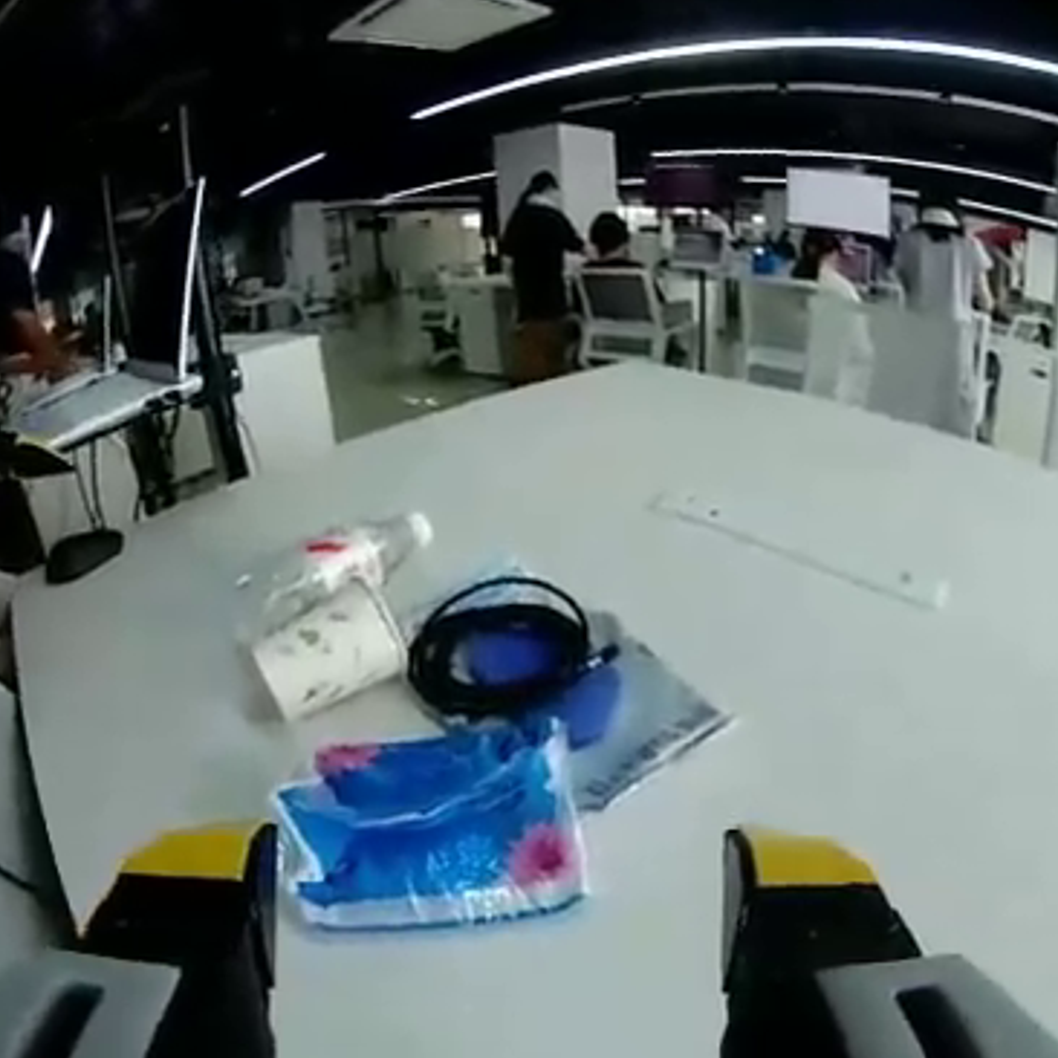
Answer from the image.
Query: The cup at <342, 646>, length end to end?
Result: Maybe 0.081 m.
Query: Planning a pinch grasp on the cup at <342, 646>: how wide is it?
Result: About 0.055 m.
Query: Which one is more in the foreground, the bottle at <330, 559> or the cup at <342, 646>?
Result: The cup is nearer the lens.
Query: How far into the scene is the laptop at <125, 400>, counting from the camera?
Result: Approximately 0.608 m.
